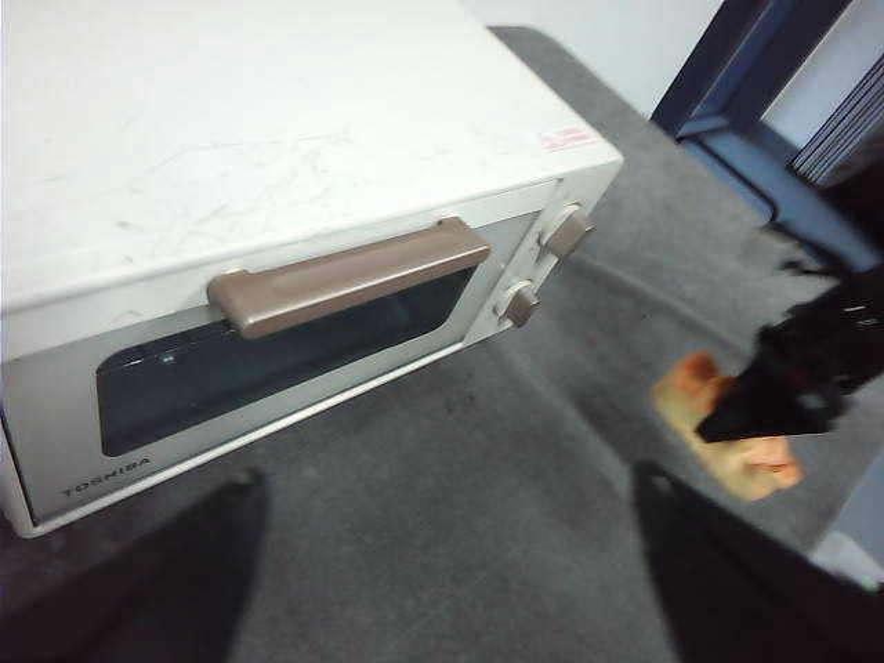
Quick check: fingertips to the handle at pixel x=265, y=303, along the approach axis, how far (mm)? approximately 126mm
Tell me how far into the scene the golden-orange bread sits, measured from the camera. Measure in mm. approximately 437mm
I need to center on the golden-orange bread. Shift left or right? right
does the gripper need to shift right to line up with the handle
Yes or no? no
